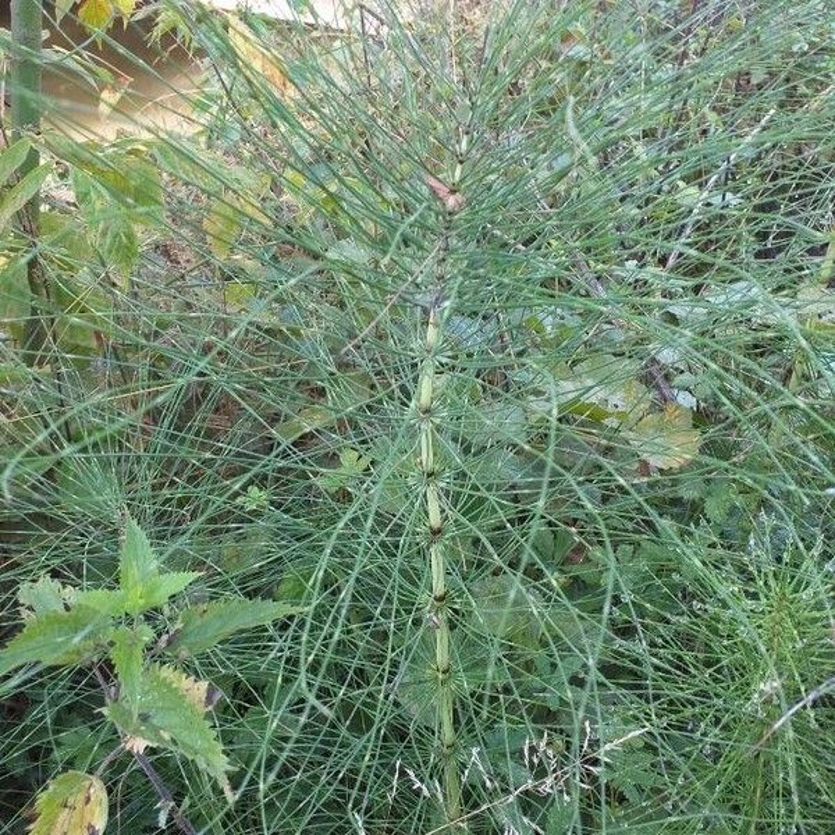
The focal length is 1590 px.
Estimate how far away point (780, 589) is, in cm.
114.8
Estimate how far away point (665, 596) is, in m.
1.397
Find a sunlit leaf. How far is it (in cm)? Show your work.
Pixel: (171, 721)
Edges: (139, 695), (228, 768)
Apparent span = sqrt((228 - 139)^2 + (768 - 695)^2) = 115 px
Actual span: about 7.5 cm
Depth = focal length * actual span / apparent span = 1590 * 7.5 / 115 = 103.7 cm
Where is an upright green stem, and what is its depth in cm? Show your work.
Pixel: (439, 505)
Edges: (450, 823), (461, 138)
Apparent span = sqrt((461 - 450)^2 + (823 - 138)^2) = 685 px
Actual span: about 48.3 cm
Depth = focal length * actual span / apparent span = 1590 * 48.3 / 685 = 112.1 cm
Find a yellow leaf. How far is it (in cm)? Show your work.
Pixel: (256, 56)
Edges: (228, 16), (287, 92)
Apparent span = sqrt((287 - 228)^2 + (92 - 16)^2) = 96 px
Actual span: about 8.4 cm
Depth = focal length * actual span / apparent span = 1590 * 8.4 / 96 = 139.1 cm
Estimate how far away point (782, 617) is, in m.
1.140
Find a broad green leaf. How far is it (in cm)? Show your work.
Pixel: (224, 621)
Edges: (170, 639), (305, 607)
Apparent span = sqrt((305 - 170)^2 + (639 - 607)^2) = 139 px
Actual span: about 9.5 cm
Depth = focal length * actual span / apparent span = 1590 * 9.5 / 139 = 108.7 cm
